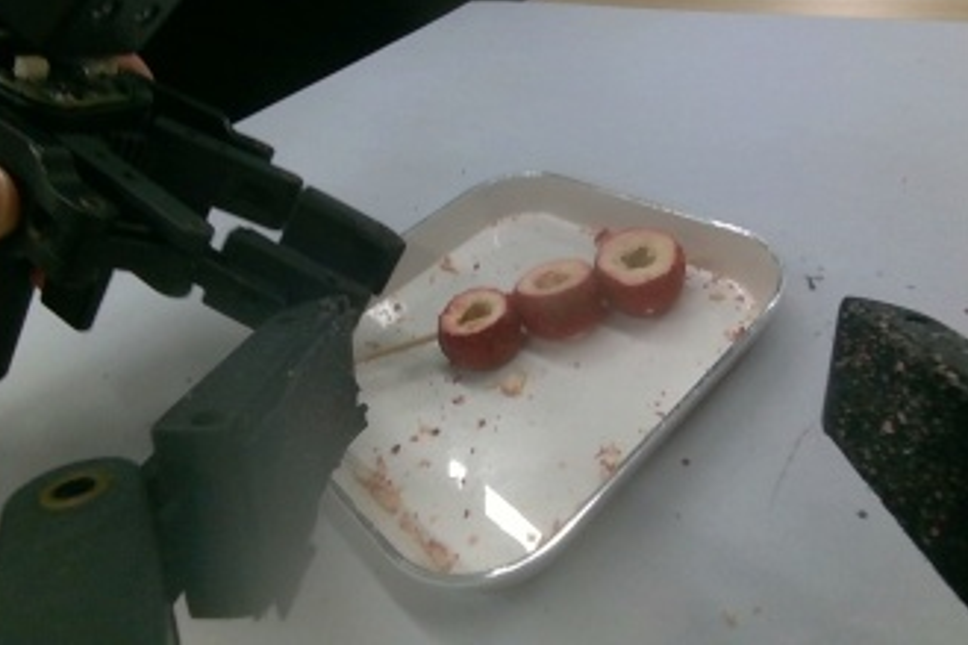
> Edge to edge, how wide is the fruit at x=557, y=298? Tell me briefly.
Approximately 2.7 centimetres.
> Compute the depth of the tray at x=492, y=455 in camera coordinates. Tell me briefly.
Approximately 18.9 centimetres.
